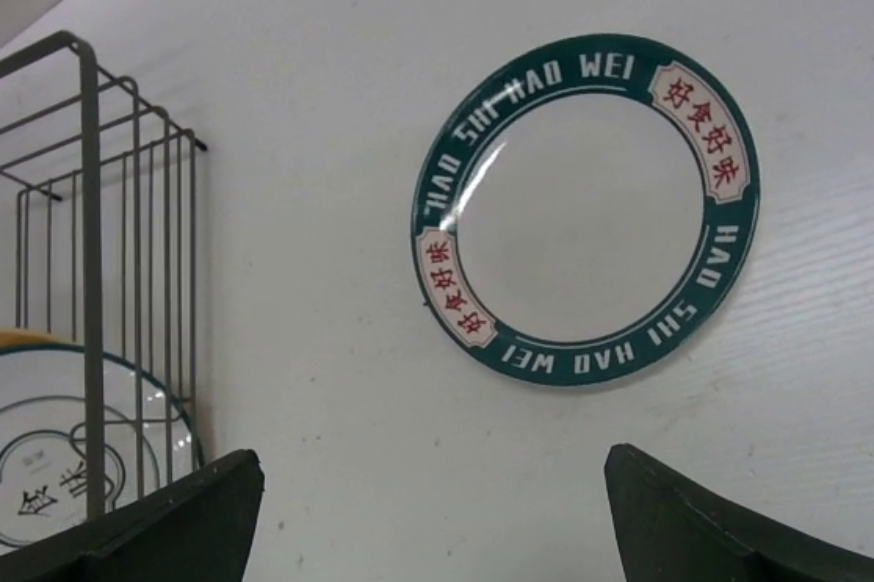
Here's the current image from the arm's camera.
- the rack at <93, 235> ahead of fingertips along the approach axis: 20.8 centimeters.
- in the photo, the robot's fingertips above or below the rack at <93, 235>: Below.
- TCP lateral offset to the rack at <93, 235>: Left 20.0 centimeters.
